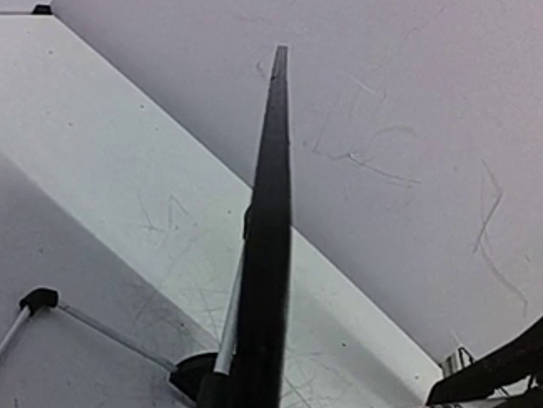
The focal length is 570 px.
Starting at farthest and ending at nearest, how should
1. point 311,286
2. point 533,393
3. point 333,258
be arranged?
point 333,258
point 311,286
point 533,393

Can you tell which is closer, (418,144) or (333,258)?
(418,144)

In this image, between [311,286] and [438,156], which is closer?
[311,286]

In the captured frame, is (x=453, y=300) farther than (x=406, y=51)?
Yes

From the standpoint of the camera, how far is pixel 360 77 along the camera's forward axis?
2.223 ft

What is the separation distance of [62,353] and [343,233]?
469 millimetres

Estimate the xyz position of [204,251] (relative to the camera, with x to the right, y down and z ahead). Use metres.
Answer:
(-0.061, 0.043, 0.513)

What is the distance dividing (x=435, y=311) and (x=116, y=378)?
0.508 m

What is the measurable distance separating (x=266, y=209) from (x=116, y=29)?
726 millimetres

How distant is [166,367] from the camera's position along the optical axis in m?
0.358

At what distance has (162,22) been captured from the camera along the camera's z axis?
0.714m

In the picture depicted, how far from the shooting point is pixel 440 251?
2.304 feet

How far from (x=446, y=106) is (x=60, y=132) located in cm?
44.1

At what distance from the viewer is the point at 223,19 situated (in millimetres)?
697

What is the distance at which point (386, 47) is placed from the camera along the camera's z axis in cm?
66.4

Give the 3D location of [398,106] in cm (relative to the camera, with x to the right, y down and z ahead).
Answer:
(15.4, -12.0, 67.5)

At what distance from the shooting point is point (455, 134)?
669mm

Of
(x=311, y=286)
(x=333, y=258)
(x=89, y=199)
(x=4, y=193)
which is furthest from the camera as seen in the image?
(x=333, y=258)

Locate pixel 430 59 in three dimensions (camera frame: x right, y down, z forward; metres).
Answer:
(0.191, -0.176, 0.656)

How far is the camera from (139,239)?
0.451 metres

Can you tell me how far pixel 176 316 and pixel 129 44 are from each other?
1.490 ft

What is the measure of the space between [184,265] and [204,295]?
32mm

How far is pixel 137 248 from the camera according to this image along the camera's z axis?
443 mm
